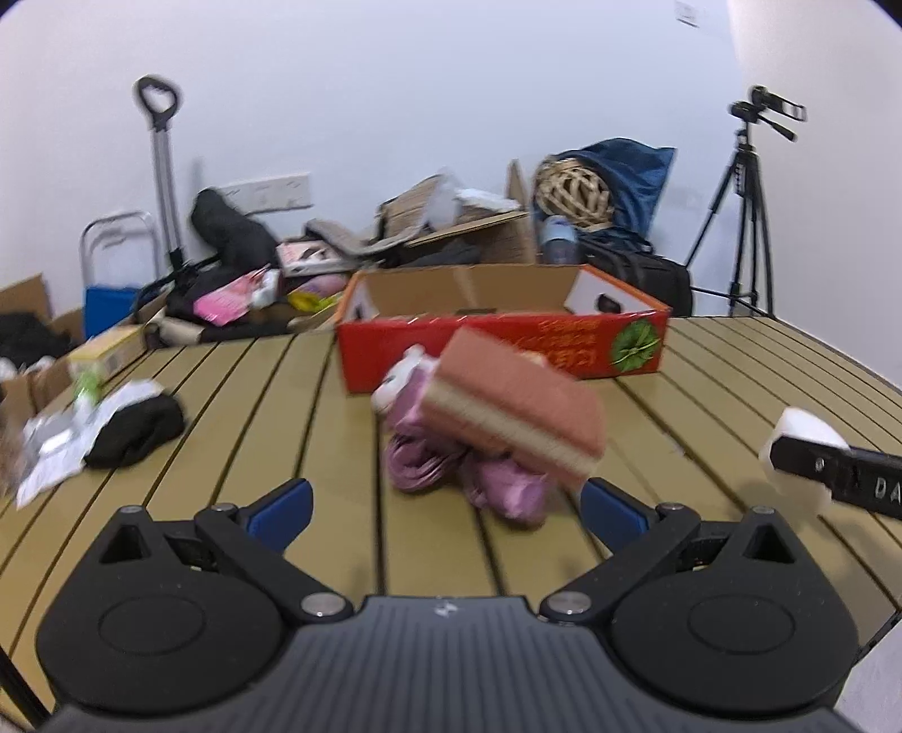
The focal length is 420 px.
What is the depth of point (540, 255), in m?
0.750
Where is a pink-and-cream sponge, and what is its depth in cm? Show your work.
Position in the image: (513, 418)
Endpoints: (435, 371), (605, 445)
Span in pixels = √((605 − 435)² + (445 − 371)²) = 185 px
Actual span ≈ 9.5 cm
Depth = focal length × actual span ÷ span in pixels = 420 × 9.5 ÷ 185 = 21.6 cm
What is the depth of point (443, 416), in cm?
21.1
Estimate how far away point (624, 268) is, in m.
0.597
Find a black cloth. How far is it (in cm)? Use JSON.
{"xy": [136, 432], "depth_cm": 29.1}
